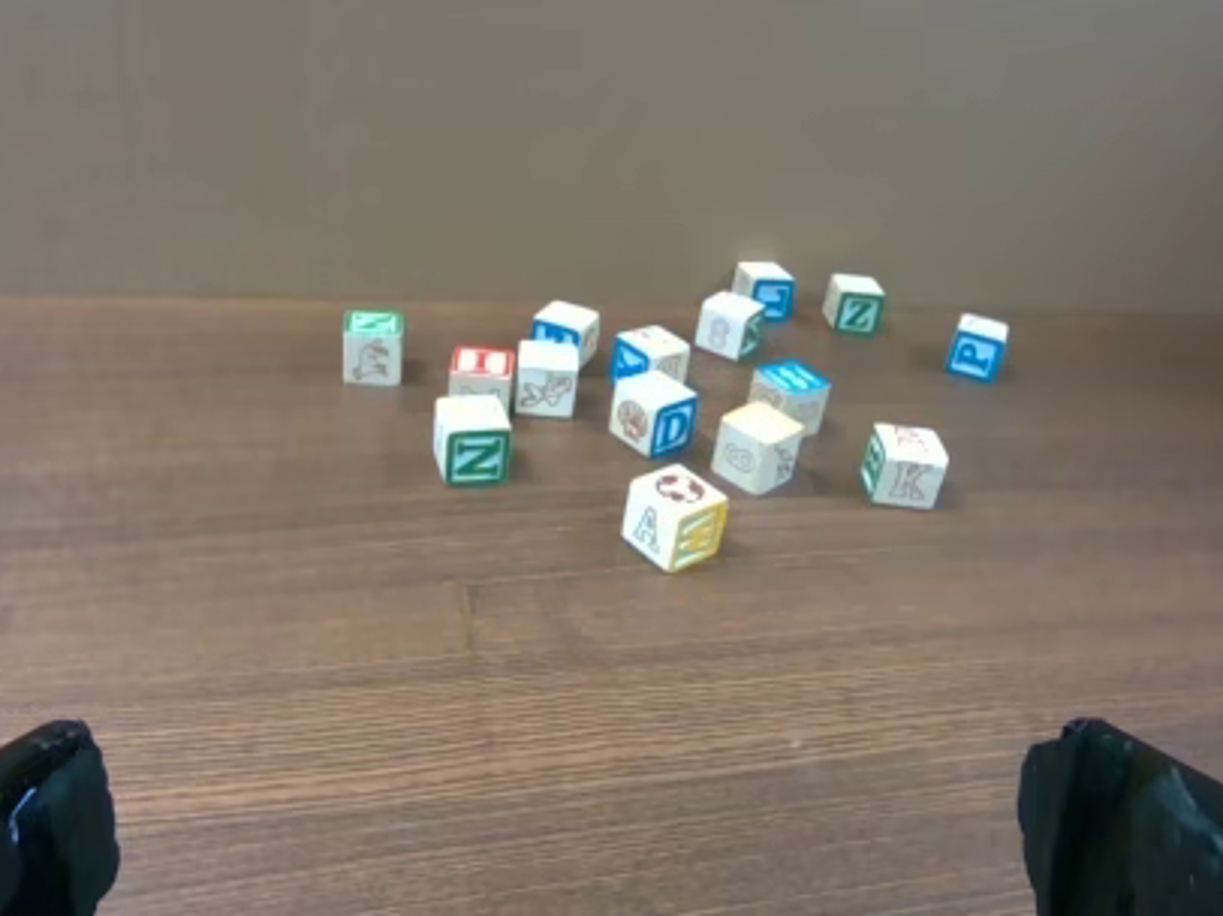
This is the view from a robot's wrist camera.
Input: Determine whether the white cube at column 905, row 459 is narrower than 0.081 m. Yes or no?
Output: yes
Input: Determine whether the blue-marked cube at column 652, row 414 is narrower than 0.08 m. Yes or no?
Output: yes
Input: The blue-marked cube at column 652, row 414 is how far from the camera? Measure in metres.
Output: 0.473 m
